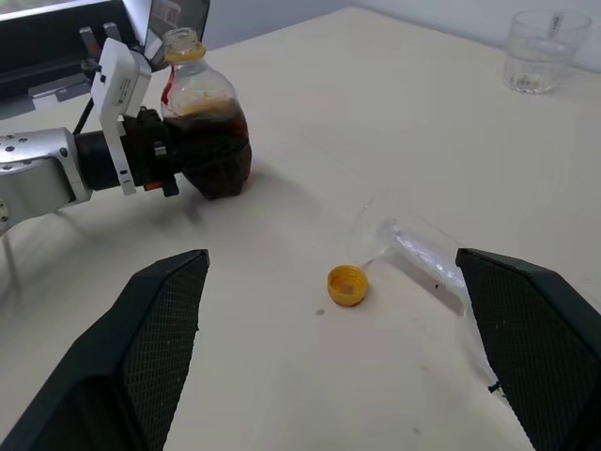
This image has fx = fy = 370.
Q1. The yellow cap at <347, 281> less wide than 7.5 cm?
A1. Yes.

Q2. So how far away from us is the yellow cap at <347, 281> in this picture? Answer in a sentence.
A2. The yellow cap at <347, 281> sits 28 cm from the camera.

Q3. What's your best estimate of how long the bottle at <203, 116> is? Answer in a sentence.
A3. Taking its longest dimension, the bottle at <203, 116> measures about 15 cm.

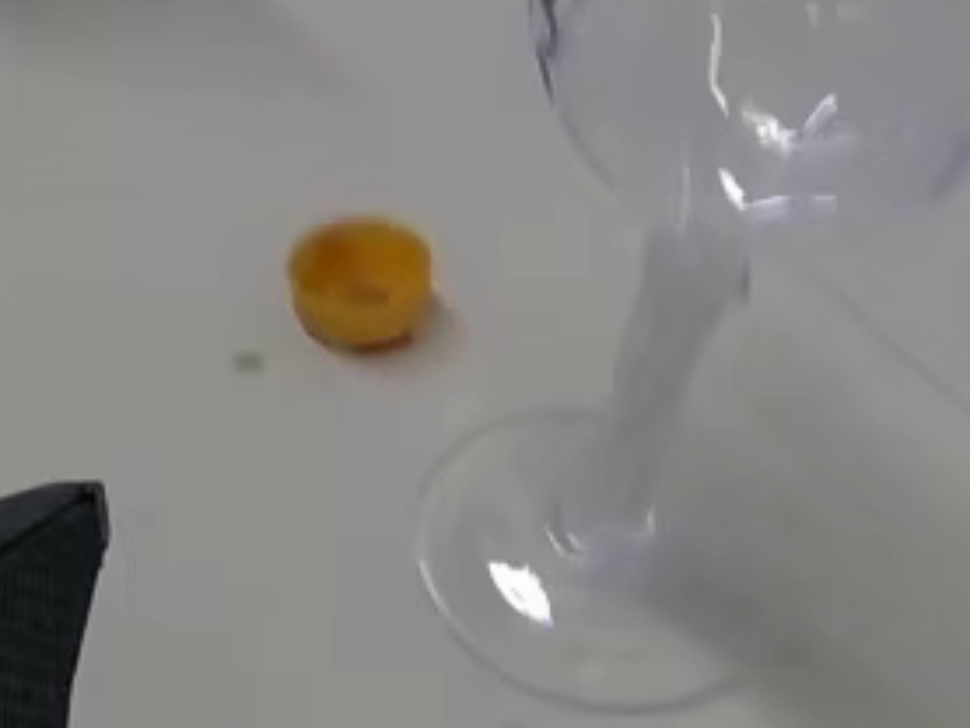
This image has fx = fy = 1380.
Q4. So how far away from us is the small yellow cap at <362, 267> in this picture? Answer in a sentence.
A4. The small yellow cap at <362, 267> sits 29 cm from the camera.

